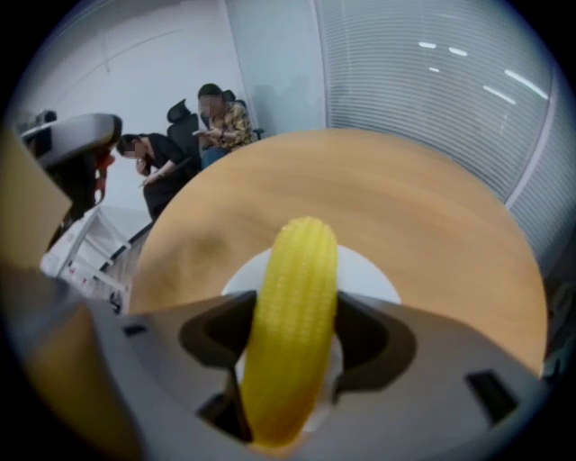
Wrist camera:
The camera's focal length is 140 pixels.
Find the distance between the spot at pixel (202, 176) and the spot at pixel (387, 142). (Unit: mm) 622
Can you estimate how far the plump yellow corn cob seen at (302, 257) is from the spot at pixel (251, 242)? (Unit: mm) 105
how far the spot at pixel (303, 243) from the spot at pixel (269, 309)
(Unit: mm) 44
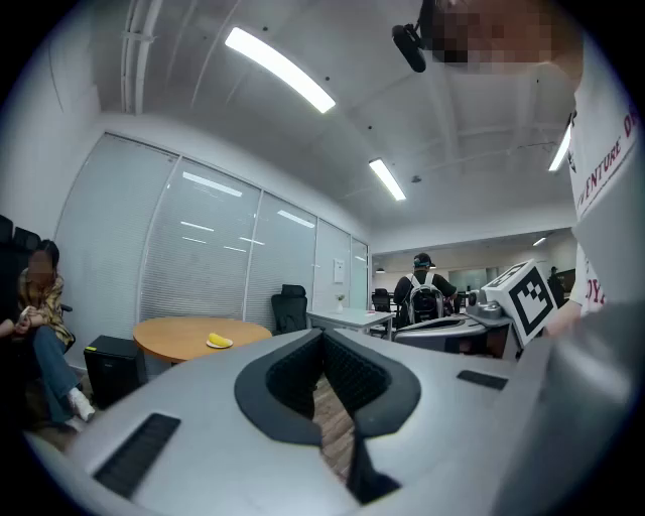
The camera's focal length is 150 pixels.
Find the distance between the corn cob seen at (218, 341) and the spot at pixel (250, 245). (Unit: mm) 1237
Can you estimate how far the spot at pixel (306, 224) is from the spot at pixel (251, 307)? (Unit: mm) 1524
how far the spot at pixel (426, 338) from the spot at pixel (434, 253)
(Unit: mm) 7346
